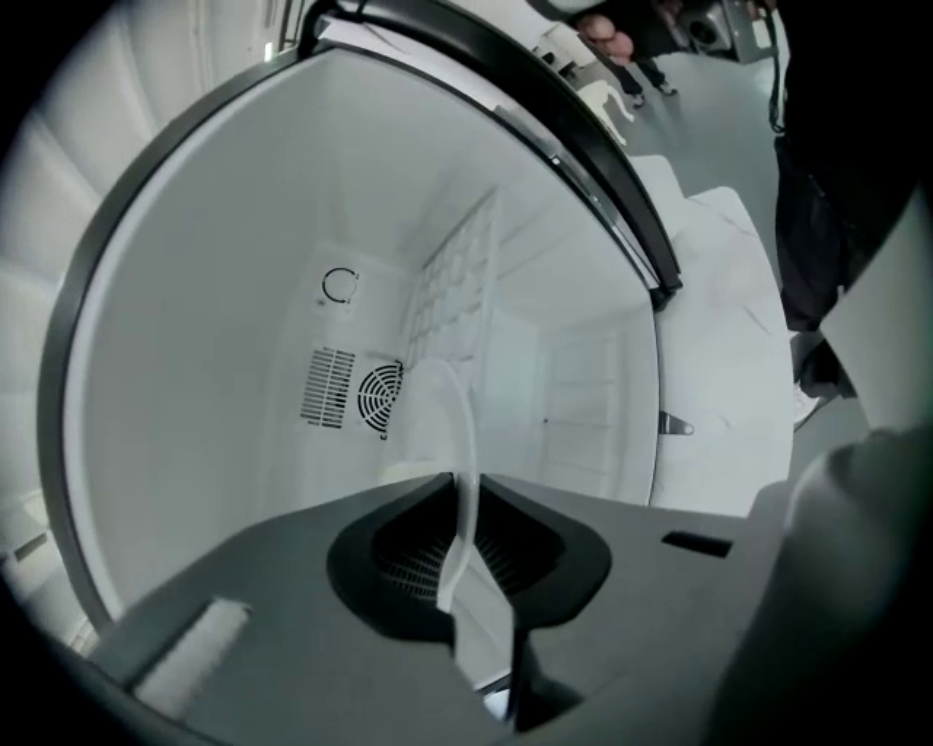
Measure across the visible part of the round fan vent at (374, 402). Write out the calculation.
Physical size: about 6.8 cm
Opposite edges: (368, 424), (386, 365)
Size in pixels = sqrt((386 - 368)^2 + (424 - 365)^2) = 62 px
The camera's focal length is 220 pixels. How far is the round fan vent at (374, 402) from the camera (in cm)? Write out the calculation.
Depth = focal length * physical size / size in pixels = 220 * 6.8 / 62 = 24.1 cm
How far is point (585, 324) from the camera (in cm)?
33.3
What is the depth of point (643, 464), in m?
0.22
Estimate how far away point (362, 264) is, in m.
0.24
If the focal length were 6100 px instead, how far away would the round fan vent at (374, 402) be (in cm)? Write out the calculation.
Depth = focal length * physical size / size in pixels = 6100 * 6.8 / 62 = 669.0 cm
